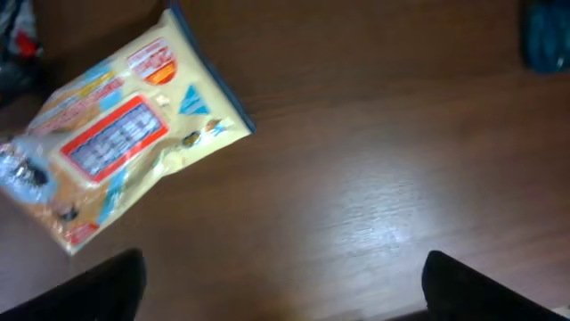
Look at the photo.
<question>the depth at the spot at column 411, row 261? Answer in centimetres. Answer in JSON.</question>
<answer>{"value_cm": 38.8}</answer>
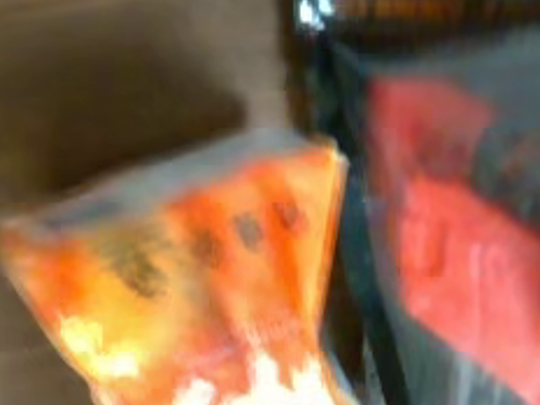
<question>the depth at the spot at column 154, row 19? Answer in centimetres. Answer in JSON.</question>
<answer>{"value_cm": 12.4}</answer>
